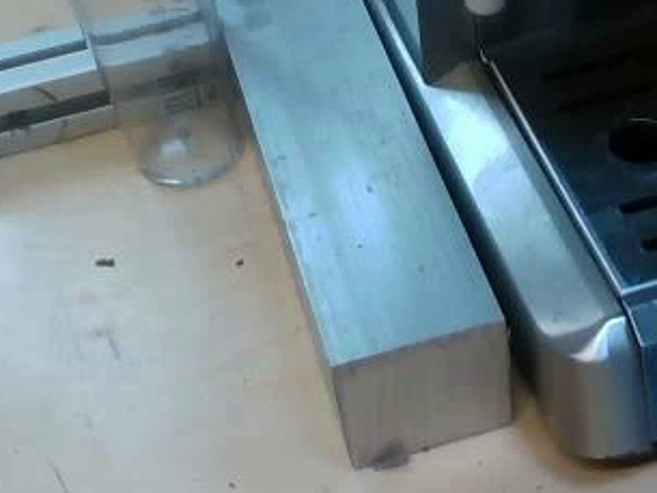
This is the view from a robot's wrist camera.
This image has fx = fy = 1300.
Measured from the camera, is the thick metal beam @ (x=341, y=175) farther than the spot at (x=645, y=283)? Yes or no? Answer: Yes
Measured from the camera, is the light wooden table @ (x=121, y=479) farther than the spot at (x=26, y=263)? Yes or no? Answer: No
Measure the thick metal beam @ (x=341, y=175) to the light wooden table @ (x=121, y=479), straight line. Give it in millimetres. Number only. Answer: 116
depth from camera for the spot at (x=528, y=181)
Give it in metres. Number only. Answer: 0.389
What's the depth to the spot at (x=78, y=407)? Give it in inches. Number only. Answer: 16.7
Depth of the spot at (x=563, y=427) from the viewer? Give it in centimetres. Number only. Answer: 36.8
